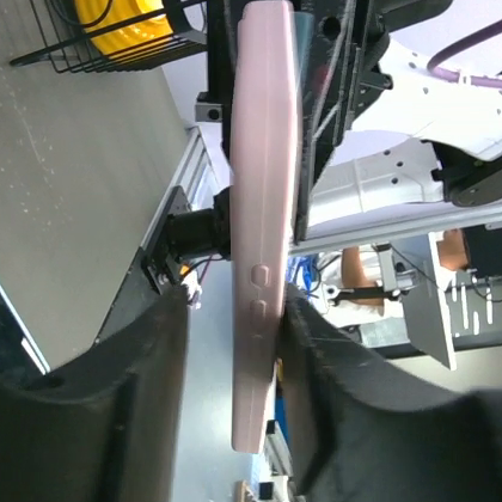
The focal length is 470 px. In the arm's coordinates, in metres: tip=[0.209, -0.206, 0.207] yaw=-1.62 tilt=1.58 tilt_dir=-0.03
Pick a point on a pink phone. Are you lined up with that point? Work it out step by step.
Pink phone: at (267, 100)
Going straight down, the gripper lands: left of the picture
Gap right in the picture ≈ -0.065 m (measured parallel to the ground, though from here the point appears right of the landing spot)
Gap up in the picture ≈ -0.003 m
Picture right, in the arm's axes = (cos(yaw), sin(yaw)) = (cos(-1.62), sin(-1.62)) = (-0.049, -0.999)
Picture up, in the arm's axes = (-sin(yaw), cos(yaw)) = (0.999, -0.049)
Move = gap right * picture right + gap up * picture up = -0.065 * (-0.049, -0.999) + (-0.003) * (0.999, -0.049) = (0.000, 0.065) m
Goal = tip + move = (0.209, -0.206) + (0.000, 0.065) = (0.209, -0.141) m
Length of the move = sqrt(0.000^2 + 0.065^2) = 0.065 m
Lined up (within 0.02 m)? 0.065 >= 0.02, so no
